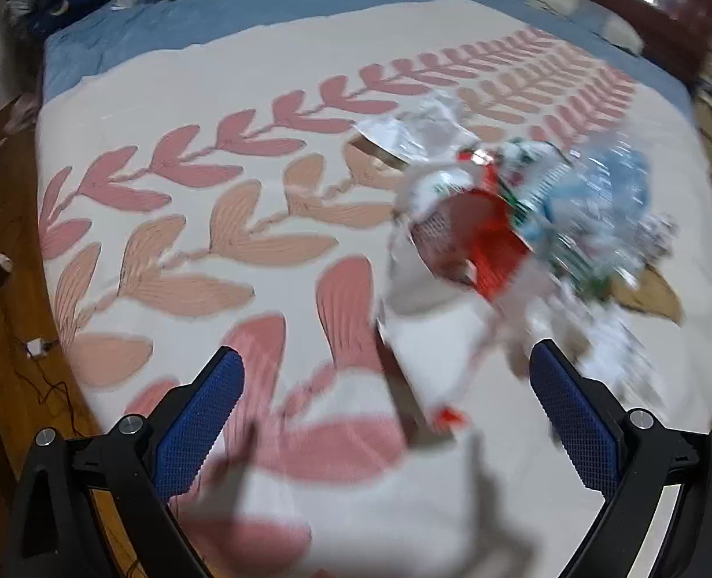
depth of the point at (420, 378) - 0.14 m
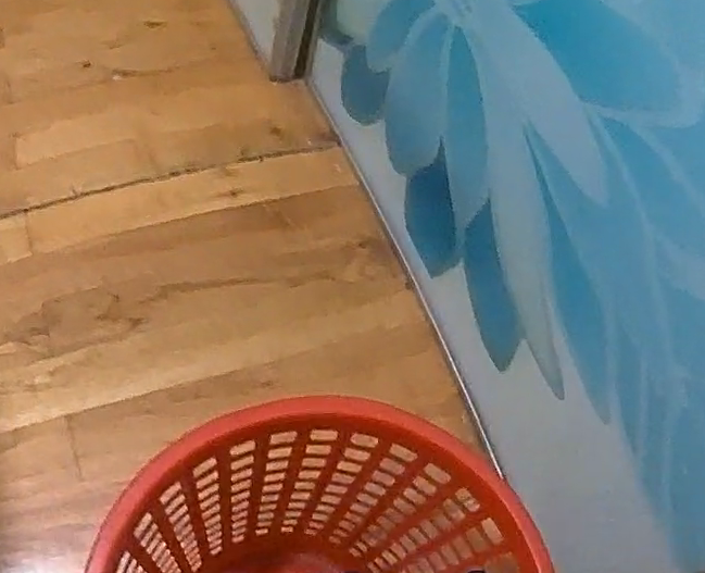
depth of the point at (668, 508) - 0.44 m
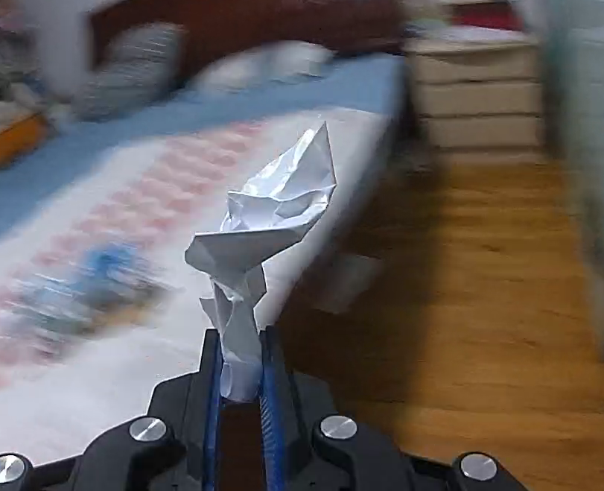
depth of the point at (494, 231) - 1.43 m
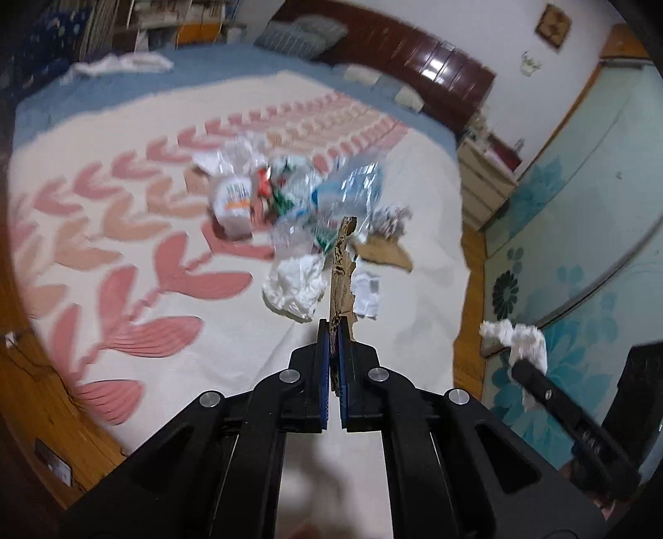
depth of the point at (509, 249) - 1.27 m
